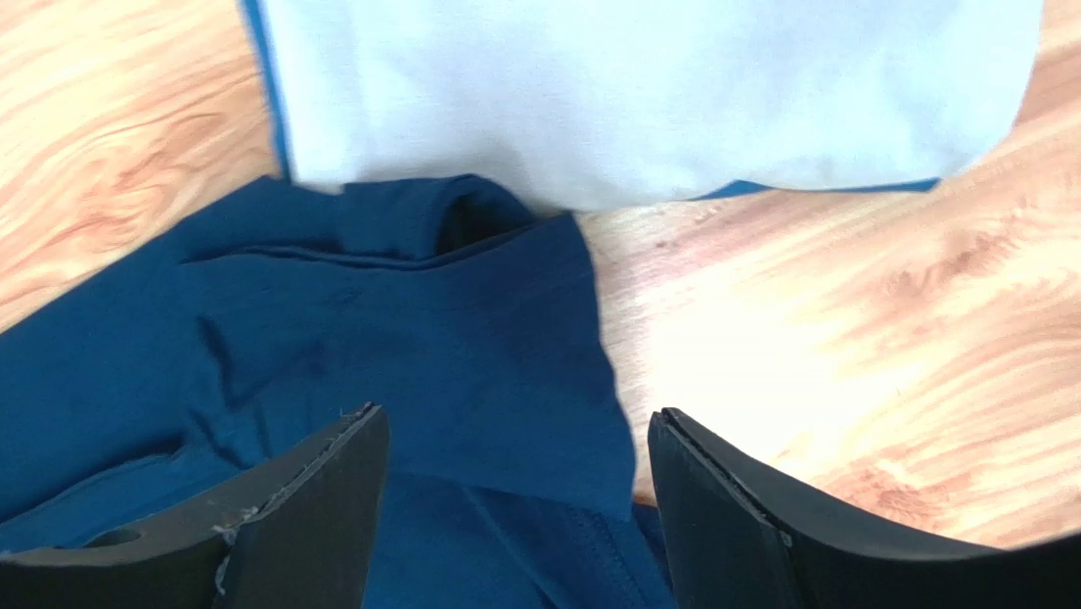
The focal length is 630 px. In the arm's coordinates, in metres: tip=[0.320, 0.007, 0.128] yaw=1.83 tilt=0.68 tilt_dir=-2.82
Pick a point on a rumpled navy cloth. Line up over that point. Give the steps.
Rumpled navy cloth: at (383, 324)
Going straight down, the gripper lands at: (531, 343)
Offset right in the picture ≈ -0.058 m
Offset up in the picture ≈ 0.007 m
Picture right, in the arm's axes = (cos(yaw), sin(yaw)) = (cos(1.83), sin(1.83)) = (-0.256, 0.967)
Picture up, in the arm's axes = (-sin(yaw), cos(yaw)) = (-0.967, -0.256)
Move = offset right × picture right + offset up × picture up = -0.058 × (-0.256, 0.967) + 0.007 × (-0.967, -0.256) = (0.008, -0.058) m
New position = tip + move = (0.320, 0.007) + (0.008, -0.058) = (0.328, -0.051) m
Length of the move = √(0.008² + (-0.058)²) = 0.059 m
Lined up before moving (within 0.02 m)? 0.059 ≥ 0.02, so no
